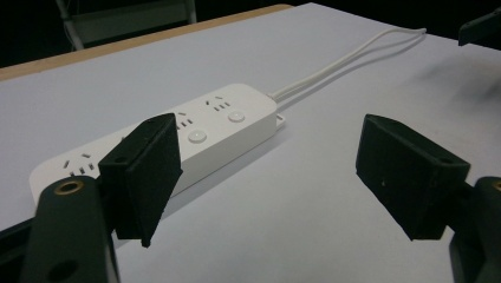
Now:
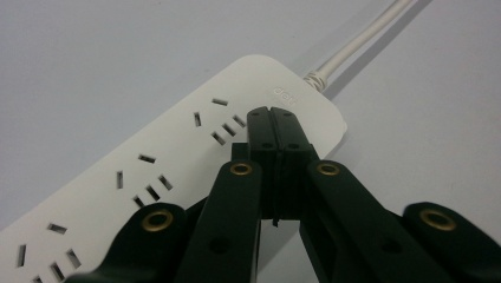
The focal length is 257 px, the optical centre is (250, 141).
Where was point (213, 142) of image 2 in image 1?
[213, 109]
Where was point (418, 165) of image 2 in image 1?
[325, 139]
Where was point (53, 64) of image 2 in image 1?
[130, 93]
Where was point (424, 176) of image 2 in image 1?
[327, 143]
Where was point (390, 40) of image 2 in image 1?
[317, 90]
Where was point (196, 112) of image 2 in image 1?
[207, 100]
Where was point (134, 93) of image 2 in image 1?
[172, 106]
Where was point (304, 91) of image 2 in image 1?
[260, 96]
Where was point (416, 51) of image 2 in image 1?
[331, 95]
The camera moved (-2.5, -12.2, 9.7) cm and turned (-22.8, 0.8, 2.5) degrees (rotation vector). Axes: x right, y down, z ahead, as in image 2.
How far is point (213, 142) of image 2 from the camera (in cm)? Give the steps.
In image 1: (213, 109)
Lens distortion: small
With the camera's turn undone = (213, 109) rotated by (22.8, -0.8, -2.5) degrees = (200, -5)
Parallax in y = -5 - 142 = -147 px
Pixels from centre = -5 - 141 = -146 px
Depth = (focal length * move down - pixels from centre * move ahead) / parallax = (257 * (-12.2) - (-146) * 9.7) / (-147) = (-3135.4 - (-1416.2)) / (-147) = -1719.2 / (-147) = 11.7 cm
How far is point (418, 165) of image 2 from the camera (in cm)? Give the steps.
In image 1: (325, 139)
Lens distortion: small
With the camera's turn undone = (325, 139) rotated by (22.8, -0.8, -2.5) degrees = (325, 27)
Parallax in y = 27 - 165 = -138 px
Pixels from centre = 27 - 141 = -114 px
Depth = (focal length * move down - pixels from centre * move ahead) / parallax = (257 * (-12.2) - (-114) * 9.7) / (-138) = (-3135.4 - (-1105.8)) / (-138) = -2029.6 / (-138) = 14.7 cm
